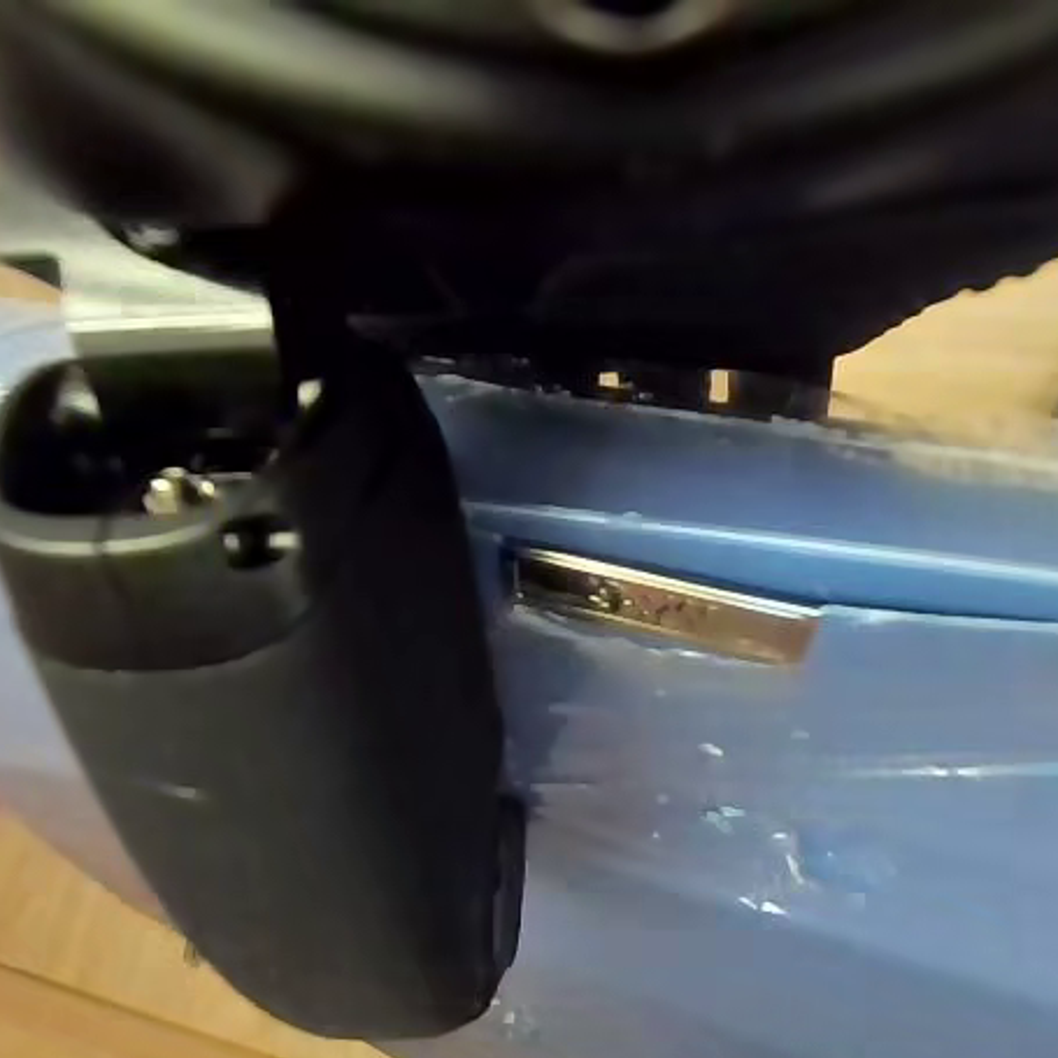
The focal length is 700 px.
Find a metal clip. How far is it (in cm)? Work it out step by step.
Position in the image: (666, 605)
Edges: (514, 575), (809, 640)
Apparent size = √((809 − 514)² + (640 − 575)²) = 302 px
Physical size ≈ 3.1 cm
Distance = focal length × physical size / apparent size = 700 × 3.1 / 302 = 7.2 cm
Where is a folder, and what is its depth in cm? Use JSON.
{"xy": [870, 791], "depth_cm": 8.7}
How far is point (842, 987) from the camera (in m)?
0.122
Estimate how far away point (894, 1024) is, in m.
0.128
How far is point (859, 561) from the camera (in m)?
0.066
